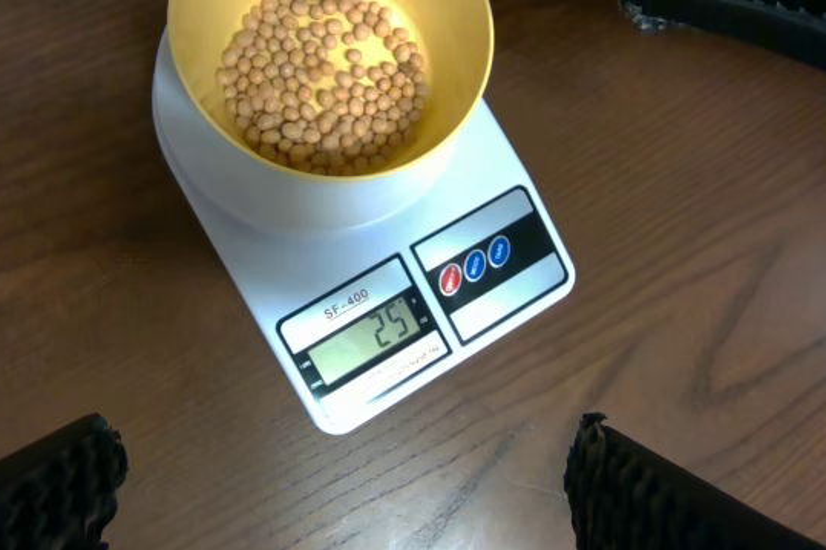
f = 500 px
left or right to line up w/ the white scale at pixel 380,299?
right
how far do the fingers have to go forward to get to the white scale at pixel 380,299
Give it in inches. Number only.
5.3
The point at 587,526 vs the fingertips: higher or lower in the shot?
lower
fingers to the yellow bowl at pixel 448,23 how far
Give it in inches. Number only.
7.3
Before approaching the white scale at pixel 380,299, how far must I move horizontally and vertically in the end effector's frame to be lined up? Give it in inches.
right: 0.5, then down: 1.6
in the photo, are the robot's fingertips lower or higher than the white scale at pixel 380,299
lower
